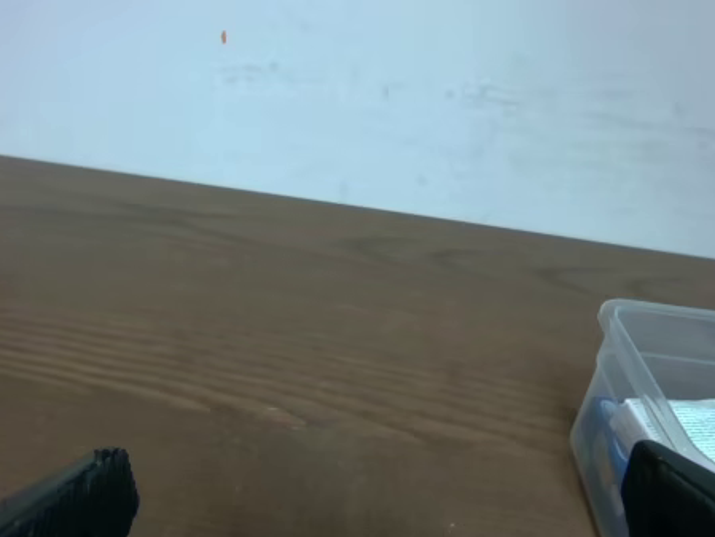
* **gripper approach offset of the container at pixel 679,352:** 7.7 inches
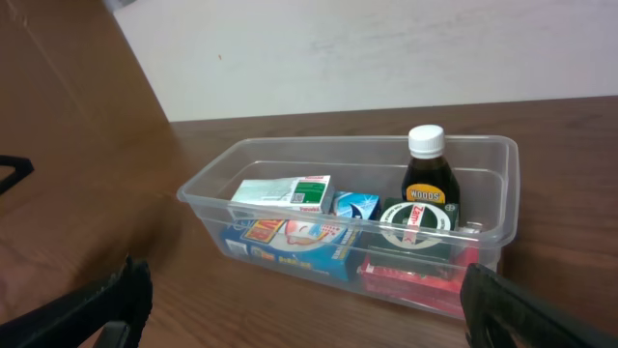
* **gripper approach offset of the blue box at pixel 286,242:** 6.8 inches
